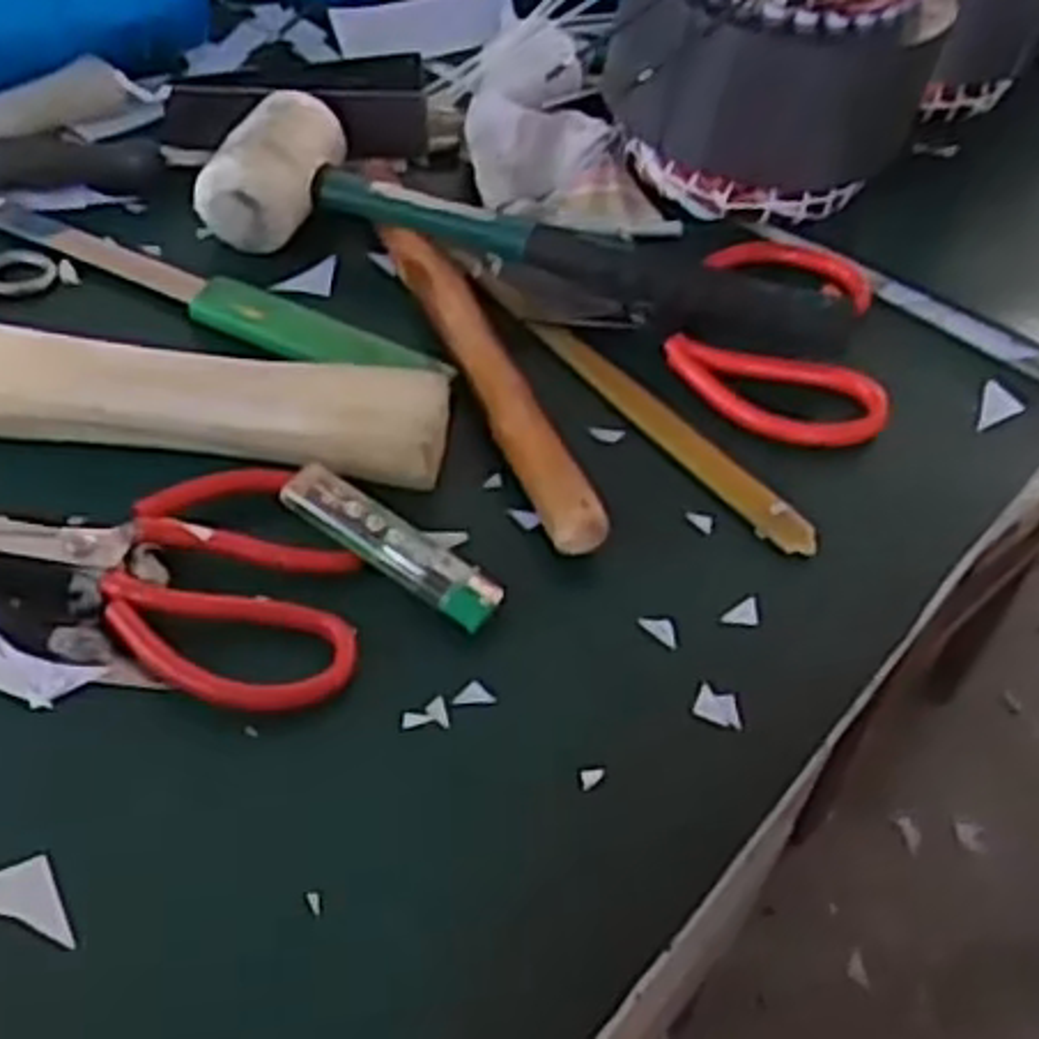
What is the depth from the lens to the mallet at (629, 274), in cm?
58.3
